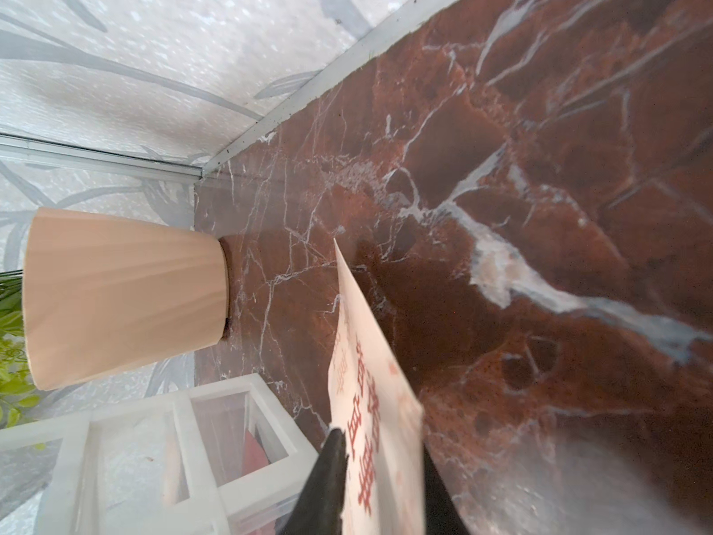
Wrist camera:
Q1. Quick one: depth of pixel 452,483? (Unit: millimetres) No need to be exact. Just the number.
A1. 125

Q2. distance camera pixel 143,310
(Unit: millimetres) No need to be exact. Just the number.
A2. 353

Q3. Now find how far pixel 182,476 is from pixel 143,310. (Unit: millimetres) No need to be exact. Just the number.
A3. 203

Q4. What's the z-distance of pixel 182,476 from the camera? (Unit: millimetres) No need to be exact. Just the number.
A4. 215

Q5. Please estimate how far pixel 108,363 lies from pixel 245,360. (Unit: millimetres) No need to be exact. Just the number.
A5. 149

